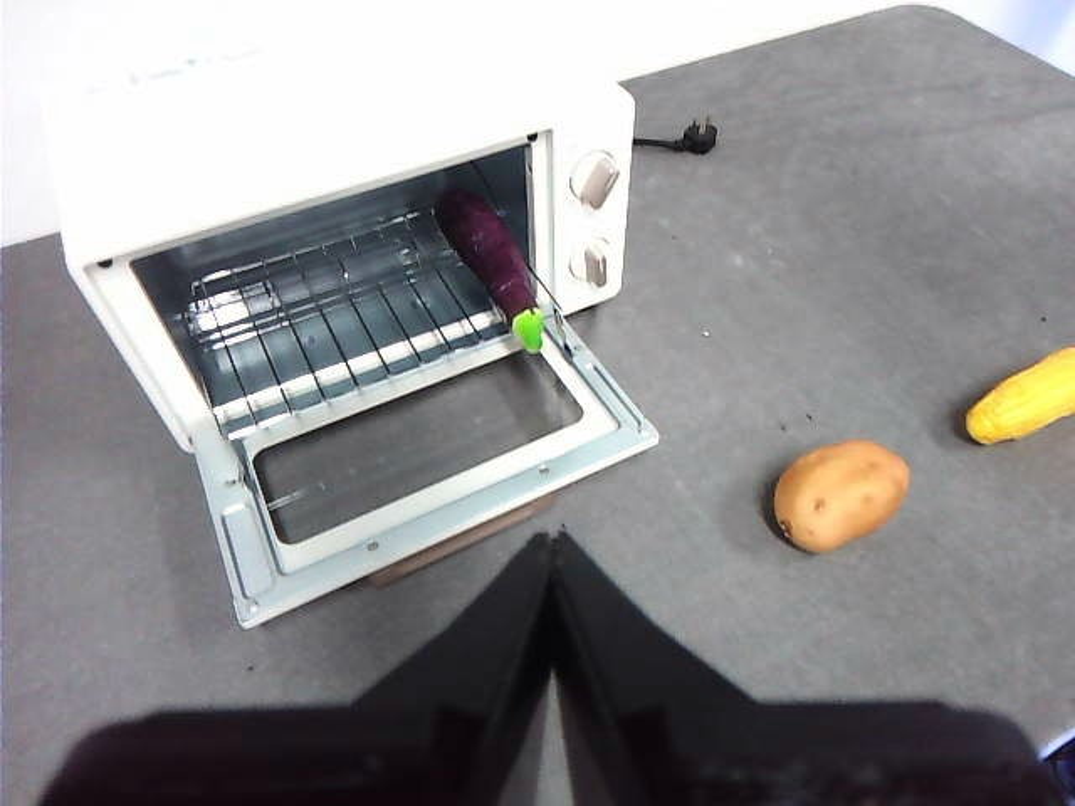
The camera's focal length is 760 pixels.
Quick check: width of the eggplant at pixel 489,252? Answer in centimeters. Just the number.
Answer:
3.8
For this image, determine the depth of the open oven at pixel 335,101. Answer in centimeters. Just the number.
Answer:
51.0
